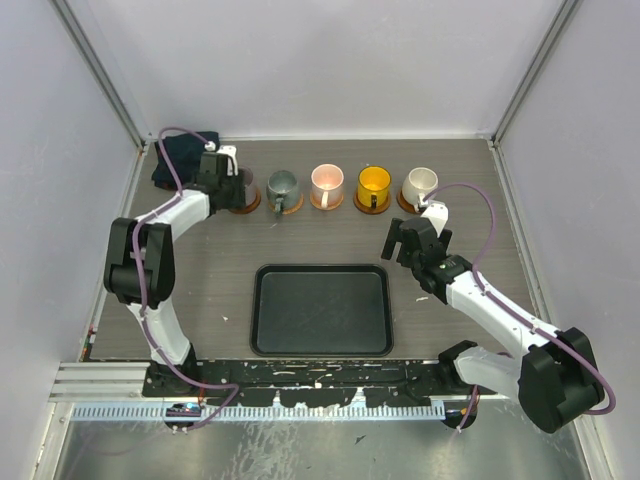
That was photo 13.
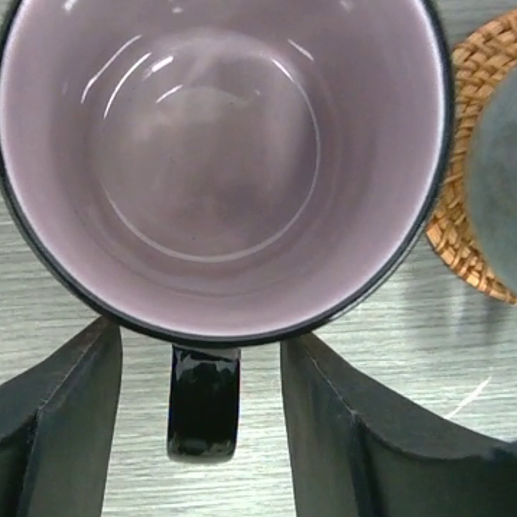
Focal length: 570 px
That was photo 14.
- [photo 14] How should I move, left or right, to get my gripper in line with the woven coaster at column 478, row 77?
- Right.
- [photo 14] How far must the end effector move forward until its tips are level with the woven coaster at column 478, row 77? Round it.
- 9 cm.
